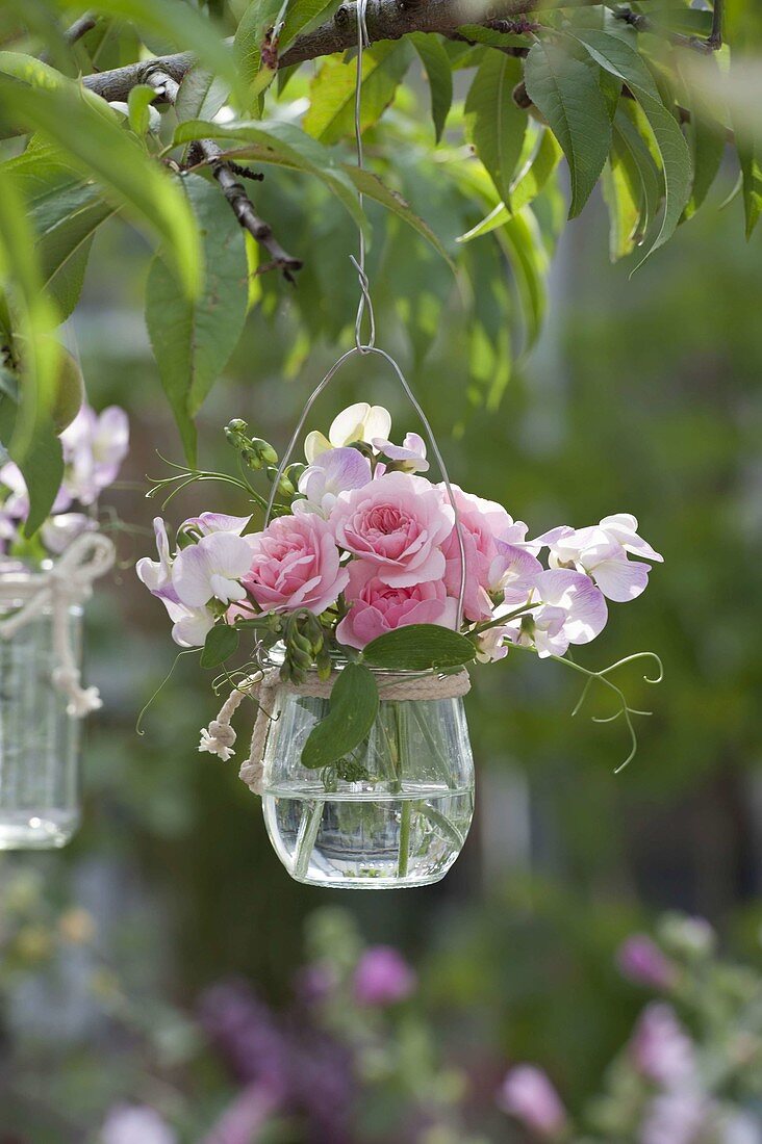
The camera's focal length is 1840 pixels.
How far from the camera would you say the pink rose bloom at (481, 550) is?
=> 70.0 centimeters
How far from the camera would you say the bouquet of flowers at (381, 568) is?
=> 67.4 centimeters
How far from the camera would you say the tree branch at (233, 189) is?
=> 71.7 centimeters
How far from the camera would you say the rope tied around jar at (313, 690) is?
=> 68.2 centimeters
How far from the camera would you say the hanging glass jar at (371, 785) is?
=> 68.7 centimeters
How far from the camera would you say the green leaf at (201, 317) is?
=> 64.0 centimeters
